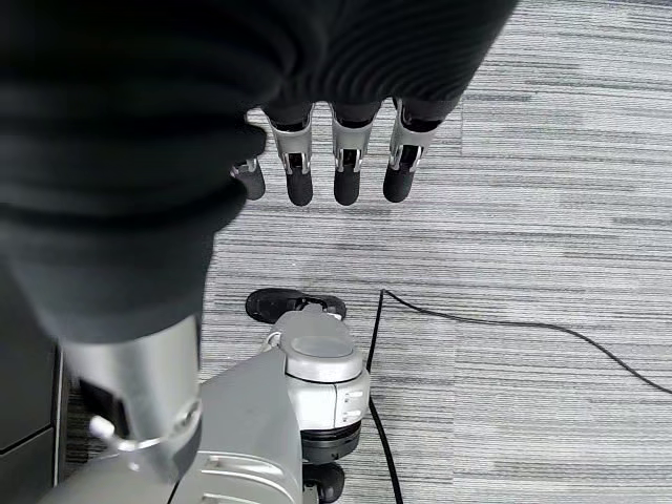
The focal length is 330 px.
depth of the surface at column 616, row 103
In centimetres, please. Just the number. 62.6
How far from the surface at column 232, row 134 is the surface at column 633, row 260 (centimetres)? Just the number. 81.3
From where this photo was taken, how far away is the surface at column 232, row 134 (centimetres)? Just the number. 6.4
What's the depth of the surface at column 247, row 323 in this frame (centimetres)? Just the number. 62.2
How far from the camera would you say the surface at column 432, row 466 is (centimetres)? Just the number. 60.0
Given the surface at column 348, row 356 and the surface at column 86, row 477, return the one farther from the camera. surface at column 348, row 356
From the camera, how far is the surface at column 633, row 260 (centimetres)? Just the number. 61.2
